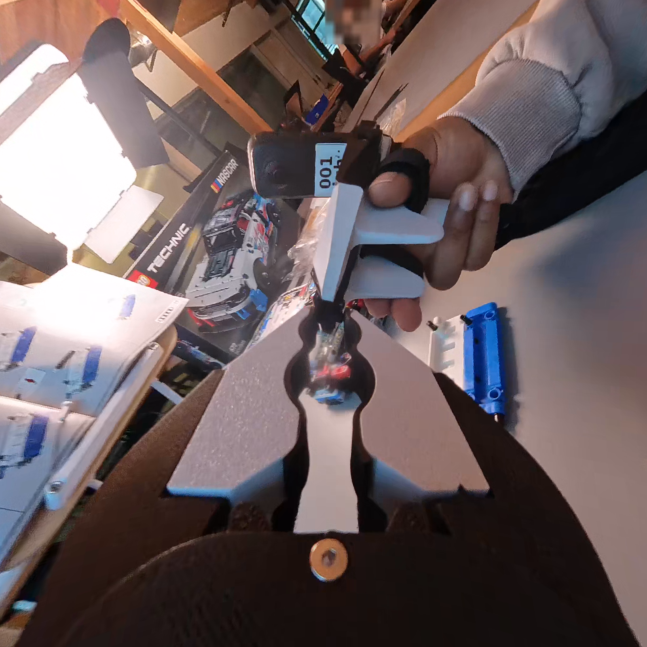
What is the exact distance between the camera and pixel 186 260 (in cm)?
61.8

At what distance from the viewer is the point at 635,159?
0.674 feet

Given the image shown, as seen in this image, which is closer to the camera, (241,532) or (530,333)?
(241,532)

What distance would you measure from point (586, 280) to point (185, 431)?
0.773 ft

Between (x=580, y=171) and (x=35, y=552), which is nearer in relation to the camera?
(x=580, y=171)

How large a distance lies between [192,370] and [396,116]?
1.944m

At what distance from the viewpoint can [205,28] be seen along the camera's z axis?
514.2cm

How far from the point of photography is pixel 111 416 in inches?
14.64

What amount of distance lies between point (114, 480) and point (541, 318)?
23.3 centimetres

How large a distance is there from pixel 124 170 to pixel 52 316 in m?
0.366

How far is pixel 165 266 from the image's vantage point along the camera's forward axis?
59.5cm

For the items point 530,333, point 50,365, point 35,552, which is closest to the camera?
point 530,333

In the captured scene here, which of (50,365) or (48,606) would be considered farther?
(50,365)

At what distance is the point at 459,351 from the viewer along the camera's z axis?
231 mm

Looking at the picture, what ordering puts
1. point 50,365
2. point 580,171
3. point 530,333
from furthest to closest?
point 50,365 > point 580,171 > point 530,333

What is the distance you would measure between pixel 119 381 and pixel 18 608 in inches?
73.63

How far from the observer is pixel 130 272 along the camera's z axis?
0.563 meters

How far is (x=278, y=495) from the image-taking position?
0.069 m

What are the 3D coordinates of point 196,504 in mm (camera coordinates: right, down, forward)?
(-24, 35, 60)

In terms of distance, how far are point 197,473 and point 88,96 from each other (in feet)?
2.196

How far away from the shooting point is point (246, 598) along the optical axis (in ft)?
0.144

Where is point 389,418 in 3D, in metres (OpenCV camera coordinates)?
(0.017, 0.024, 0.078)

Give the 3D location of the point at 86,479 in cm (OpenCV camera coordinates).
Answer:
(-25.6, 17.1, 34.3)
